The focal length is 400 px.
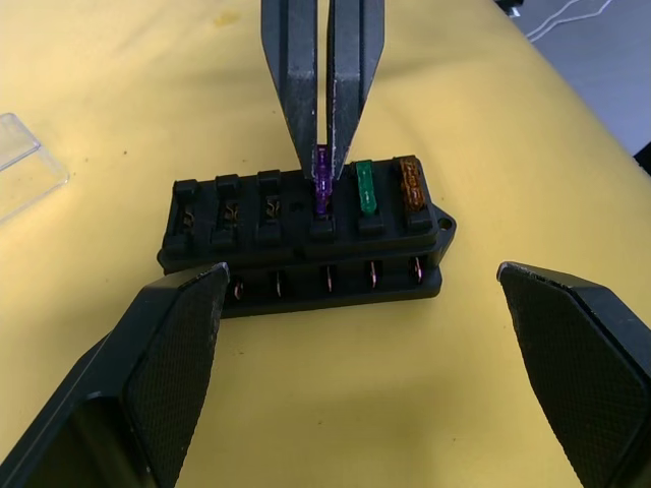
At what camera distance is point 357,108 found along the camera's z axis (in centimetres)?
12.4

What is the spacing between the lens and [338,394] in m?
0.131

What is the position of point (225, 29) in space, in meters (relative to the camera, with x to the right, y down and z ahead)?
(-0.064, -0.137, 0.251)

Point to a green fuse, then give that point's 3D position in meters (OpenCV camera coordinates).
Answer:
[365, 189], at (0.014, -0.019, 0.137)

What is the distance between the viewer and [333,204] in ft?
0.455

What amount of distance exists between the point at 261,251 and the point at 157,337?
2.69 inches

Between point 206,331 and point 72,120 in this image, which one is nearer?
point 206,331

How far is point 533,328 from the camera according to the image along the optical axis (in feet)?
0.283

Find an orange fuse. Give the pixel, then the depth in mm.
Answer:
[410, 183], 135 mm

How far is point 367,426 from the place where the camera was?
0.404 feet

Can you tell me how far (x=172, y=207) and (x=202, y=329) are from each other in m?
0.072

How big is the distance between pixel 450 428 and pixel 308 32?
125 mm

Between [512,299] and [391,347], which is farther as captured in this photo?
[391,347]

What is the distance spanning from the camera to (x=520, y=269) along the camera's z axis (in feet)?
0.303

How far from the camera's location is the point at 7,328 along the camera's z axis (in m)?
0.152

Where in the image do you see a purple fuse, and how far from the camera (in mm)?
[322,183], 134 mm

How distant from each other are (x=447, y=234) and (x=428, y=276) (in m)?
0.020

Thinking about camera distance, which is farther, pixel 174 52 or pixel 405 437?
pixel 174 52

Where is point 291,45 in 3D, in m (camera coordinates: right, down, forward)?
(-0.010, -0.059, 0.117)

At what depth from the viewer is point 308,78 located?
0.119 meters
